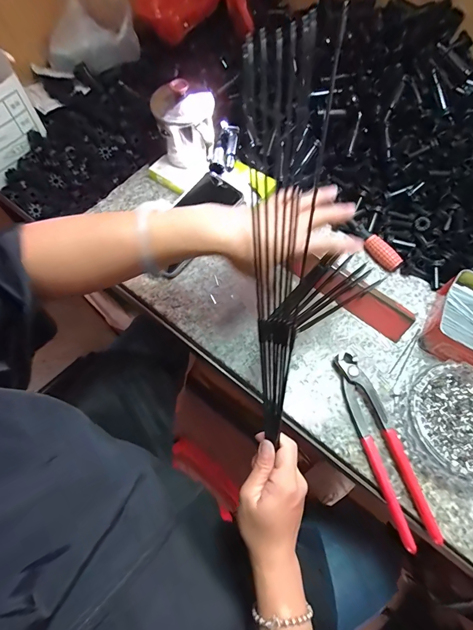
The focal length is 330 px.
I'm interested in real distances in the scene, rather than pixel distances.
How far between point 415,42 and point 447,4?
0.190ft

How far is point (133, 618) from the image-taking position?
21.1 centimetres

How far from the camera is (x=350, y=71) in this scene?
1.644 feet

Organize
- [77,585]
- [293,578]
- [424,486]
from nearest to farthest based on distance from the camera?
[77,585] < [293,578] < [424,486]

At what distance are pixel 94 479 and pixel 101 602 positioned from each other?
78 millimetres

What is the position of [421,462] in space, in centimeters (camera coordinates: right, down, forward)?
(19.7, 15.8, 35.0)

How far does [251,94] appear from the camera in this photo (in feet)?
1.80

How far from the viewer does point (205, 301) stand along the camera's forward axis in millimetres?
432

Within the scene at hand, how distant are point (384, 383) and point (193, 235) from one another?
282mm

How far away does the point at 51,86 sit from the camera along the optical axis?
524mm

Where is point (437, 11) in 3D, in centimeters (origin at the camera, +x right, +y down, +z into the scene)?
(29.2, -44.1, 47.6)

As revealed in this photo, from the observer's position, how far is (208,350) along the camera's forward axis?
1.330 ft

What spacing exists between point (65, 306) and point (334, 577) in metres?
1.06

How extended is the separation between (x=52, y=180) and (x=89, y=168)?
0.06m

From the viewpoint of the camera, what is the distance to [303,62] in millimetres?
546

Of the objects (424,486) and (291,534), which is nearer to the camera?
(291,534)

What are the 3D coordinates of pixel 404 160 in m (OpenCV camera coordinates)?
(0.242, -0.223, 0.472)

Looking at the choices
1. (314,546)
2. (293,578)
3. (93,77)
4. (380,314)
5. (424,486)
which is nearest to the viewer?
(293,578)

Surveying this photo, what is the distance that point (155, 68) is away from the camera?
602mm

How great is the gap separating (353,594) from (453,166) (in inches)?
22.86

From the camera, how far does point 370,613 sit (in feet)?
1.37

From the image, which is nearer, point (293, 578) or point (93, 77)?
point (293, 578)

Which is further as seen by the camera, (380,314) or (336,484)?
(336,484)
